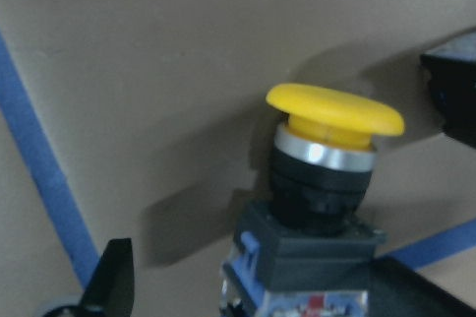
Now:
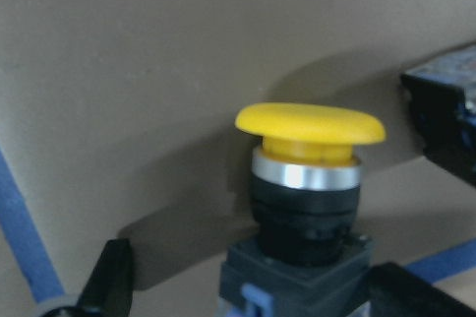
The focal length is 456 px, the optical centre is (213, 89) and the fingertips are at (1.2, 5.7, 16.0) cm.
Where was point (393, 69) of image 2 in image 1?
[414, 50]
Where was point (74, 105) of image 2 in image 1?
[113, 87]
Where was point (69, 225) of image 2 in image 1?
[108, 202]
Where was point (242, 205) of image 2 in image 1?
[262, 175]
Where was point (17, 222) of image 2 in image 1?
[59, 200]
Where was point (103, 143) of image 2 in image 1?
[141, 122]
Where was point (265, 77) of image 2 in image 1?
[291, 59]
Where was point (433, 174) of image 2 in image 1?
[451, 150]
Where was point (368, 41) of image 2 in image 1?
[389, 24]
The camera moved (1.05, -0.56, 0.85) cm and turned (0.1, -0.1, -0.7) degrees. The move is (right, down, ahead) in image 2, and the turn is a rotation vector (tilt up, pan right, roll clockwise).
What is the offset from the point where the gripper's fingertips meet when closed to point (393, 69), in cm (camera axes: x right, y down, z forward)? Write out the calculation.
Same point in image 1: (414, 50)
Lens distortion: small
With the camera's turn undone = (414, 50) rotated by (-0.1, 0.1, 0.7) degrees = (415, 53)
Shift in x = 415 - 393 = 22 px
Pixels from centre = 415 - 213 = 202 px
Depth = (focal length * move right - pixels from centre * move ahead) / shift = (456 * 1.05 - 202 * 0.85) / 22 = (478.8 - 171.7) / 22 = 307.1 / 22 = 14.0 cm
Right of the camera = (x - centre x) * depth / focal length = (393 - 213) * 14.0 / 456 = 5.5 cm
Down from the camera = (y - centre y) * depth / focal length = (69 - 89) * 14.0 / 456 = -0.6 cm
Offset = (right, down, depth) - fingertips = (5.5, -0.6, 14.0) - (1.2, 5.7, 16.0) = (4.3, -6.3, -2.0) cm
Is that point where the fingertips would close? no
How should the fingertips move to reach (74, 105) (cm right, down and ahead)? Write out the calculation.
Same point in image 1: (113, 87)
Lens distortion: small
With the camera's turn undone = (113, 87) rotated by (-0.1, 0.1, 0.7) degrees = (114, 87)
Shift in x = 114 - 74 = 40 px
Pixels from centre = 114 - 213 = -99 px
Depth = (focal length * move right - pixels from centre * move ahead) / shift = (456 * 1.05 - (-99) * 0.85) / 40 = (478.8 - (-84.15)) / 40 = 562.95 / 40 = 14.1 cm
Right of the camera = (x - centre x) * depth / focal length = (74 - 213) * 14.1 / 456 = -4.3 cm
Down from the camera = (y - centre y) * depth / focal length = (105 - 89) * 14.1 / 456 = 0.5 cm
Offset = (right, down, depth) - fingertips = (-4.3, 0.5, 14.1) - (1.2, 5.7, 16.0) = (-5.5, -5.2, -1.9) cm
Is that point where the fingertips would close? no
